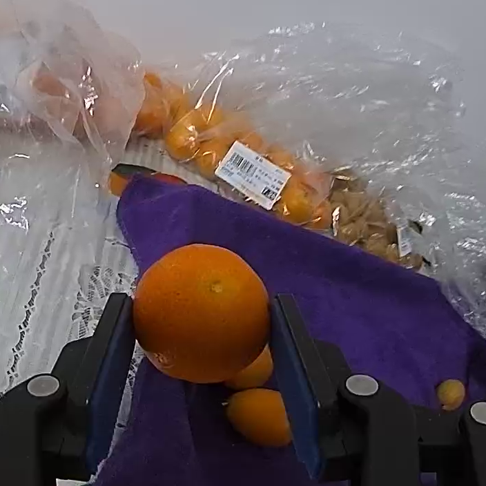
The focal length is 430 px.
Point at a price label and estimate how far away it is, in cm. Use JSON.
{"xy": [253, 174], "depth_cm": 36.5}
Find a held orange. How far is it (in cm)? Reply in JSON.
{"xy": [201, 312], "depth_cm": 10.7}
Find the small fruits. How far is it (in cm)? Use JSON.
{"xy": [258, 413], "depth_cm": 19.8}
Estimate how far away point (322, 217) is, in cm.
37.8
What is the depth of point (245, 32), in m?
0.396
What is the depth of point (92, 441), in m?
0.070
